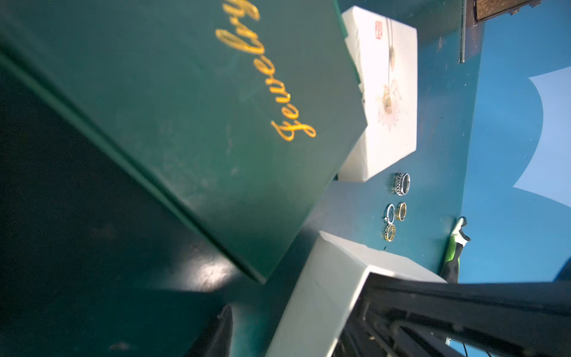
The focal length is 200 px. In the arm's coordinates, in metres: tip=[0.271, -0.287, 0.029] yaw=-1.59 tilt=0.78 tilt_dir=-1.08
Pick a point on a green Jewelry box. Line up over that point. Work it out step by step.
Green Jewelry box: at (213, 93)
Spot straight below the gripper: (262, 285)
Offset right in the picture ≈ -0.037 m
Offset up in the picture ≈ 0.077 m
Picture right, in the arm's axes = (cos(yaw), sin(yaw)) = (cos(-1.59), sin(-1.59)) = (-0.019, -1.000)
Picture up, in the arm's axes = (-sin(yaw), cos(yaw)) = (1.000, -0.019)
Move = offset right × picture right + offset up × picture up = -0.037 × (-0.019, -1.000) + 0.077 × (1.000, -0.019) = (0.078, 0.036) m
Goal = tip + move = (0.271, -0.287) + (0.078, 0.036) = (0.349, -0.251) m
Length of the move = √(0.078² + 0.036²) = 0.086 m
Lined up before the move (within 0.02 m)? 0.086 ≥ 0.02, so no
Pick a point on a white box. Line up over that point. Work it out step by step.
White box: at (389, 83)
Spot straight below the gripper: (262, 285)
Offset right in the picture ≈ 0.079 m
Offset up in the picture ≈ 0.108 m
Picture right, in the arm's axes = (cos(yaw), sin(yaw)) = (cos(-1.59), sin(-1.59)) = (-0.019, -1.000)
Picture up, in the arm's axes = (-sin(yaw), cos(yaw)) = (1.000, -0.019)
Move = offset right × picture right + offset up × picture up = 0.079 × (-0.019, -1.000) + 0.108 × (1.000, -0.019) = (0.106, -0.081) m
Goal = tip + move = (0.271, -0.287) + (0.106, -0.081) = (0.377, -0.368) m
Length of the move = √(0.106² + (-0.081)²) = 0.133 m
Lined up before the move (within 0.02 m)? 0.133 ≥ 0.02, so no
